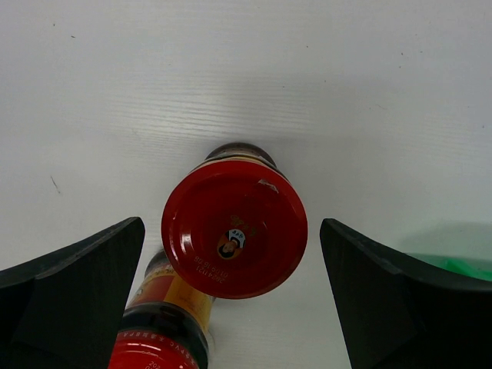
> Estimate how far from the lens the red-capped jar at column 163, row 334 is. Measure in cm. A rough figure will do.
roughly 16 cm
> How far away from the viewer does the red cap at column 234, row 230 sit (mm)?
roughly 129 mm
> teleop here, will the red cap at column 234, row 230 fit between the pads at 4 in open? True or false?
true
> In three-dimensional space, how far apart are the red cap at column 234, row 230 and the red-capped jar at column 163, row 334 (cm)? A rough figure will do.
roughly 8 cm
